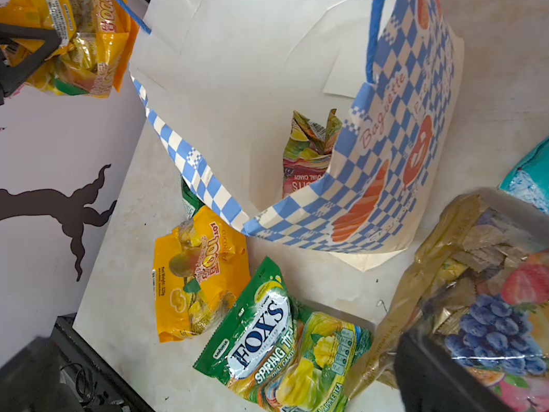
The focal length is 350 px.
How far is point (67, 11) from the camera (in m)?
0.394
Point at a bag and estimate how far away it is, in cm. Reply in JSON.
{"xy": [265, 14], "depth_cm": 44.4}
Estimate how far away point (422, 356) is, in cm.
8.4
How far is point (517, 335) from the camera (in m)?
0.233
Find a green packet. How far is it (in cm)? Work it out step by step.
Position in the image: (279, 352)
Edges: (263, 407), (330, 315)
Size in the image = √((330 − 263)² + (407 − 315)²) = 114 px
True size ≈ 11.8 cm
Distance = focal length × true size ÷ size in the image = 350 × 11.8 ÷ 114 = 36.2 cm
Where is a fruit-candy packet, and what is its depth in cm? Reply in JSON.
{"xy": [200, 257], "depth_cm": 47.5}
